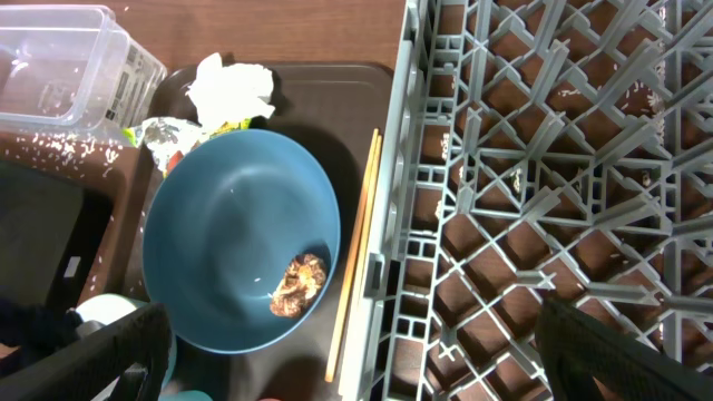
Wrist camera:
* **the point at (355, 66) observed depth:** 38.0 centimeters
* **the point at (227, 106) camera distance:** 38.8 centimeters
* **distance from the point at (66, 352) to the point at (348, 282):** 27.5 centimeters
